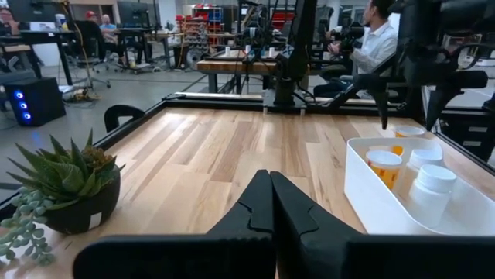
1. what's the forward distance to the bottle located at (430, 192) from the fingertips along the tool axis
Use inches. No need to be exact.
Approx. 6in.
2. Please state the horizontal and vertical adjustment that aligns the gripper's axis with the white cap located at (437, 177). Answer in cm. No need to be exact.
The sideways and vertical offset from the gripper's axis to the white cap located at (437, 177) is 21cm right and 9cm down.
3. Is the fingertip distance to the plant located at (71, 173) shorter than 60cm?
Yes.
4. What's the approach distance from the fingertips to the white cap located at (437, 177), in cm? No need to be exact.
Roughly 16cm ahead of the tips.
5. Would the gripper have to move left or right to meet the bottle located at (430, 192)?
Right, as far as I can tell.
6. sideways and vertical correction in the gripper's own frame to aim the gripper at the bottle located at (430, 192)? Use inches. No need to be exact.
In gripper coordinates, pointing the fingers straight at the bottle located at (430, 192) calls for a shift of 8in right and 4in down.
